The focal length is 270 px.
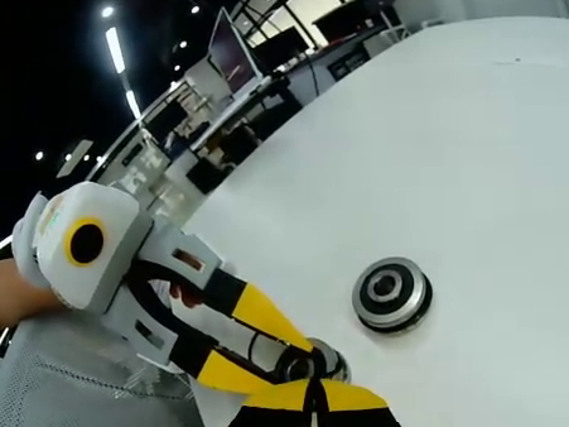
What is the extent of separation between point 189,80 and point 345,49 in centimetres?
321.5

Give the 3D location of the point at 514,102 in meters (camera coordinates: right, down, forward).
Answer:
(0.234, -0.131, 0.186)

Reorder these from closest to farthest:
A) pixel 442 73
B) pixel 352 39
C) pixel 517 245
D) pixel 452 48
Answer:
pixel 517 245
pixel 442 73
pixel 452 48
pixel 352 39

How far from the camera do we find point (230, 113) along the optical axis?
0.603 meters

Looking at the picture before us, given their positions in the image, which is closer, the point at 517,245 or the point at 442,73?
the point at 517,245

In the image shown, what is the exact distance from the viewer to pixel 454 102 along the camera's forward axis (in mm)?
251

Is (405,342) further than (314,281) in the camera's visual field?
No

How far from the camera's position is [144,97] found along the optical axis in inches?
148.76

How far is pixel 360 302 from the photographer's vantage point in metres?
0.133

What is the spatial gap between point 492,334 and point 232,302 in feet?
0.445

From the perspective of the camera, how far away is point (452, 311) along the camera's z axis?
112 mm

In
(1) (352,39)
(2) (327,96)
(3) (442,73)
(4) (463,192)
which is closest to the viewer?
(4) (463,192)

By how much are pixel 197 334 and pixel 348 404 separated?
0.091 meters

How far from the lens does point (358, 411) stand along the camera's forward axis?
0.065 metres

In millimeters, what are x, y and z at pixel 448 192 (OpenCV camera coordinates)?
(120, -19, 170)

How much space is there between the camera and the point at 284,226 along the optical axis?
0.278 meters

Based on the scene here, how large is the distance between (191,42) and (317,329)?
4.643 m

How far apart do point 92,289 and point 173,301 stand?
0.231m

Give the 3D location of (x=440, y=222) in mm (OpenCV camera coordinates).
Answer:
(104, 4, 157)

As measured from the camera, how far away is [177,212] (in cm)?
358.4

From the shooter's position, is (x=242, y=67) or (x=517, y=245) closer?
(x=517, y=245)

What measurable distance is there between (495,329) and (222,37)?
2.654 feet

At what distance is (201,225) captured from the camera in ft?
1.526
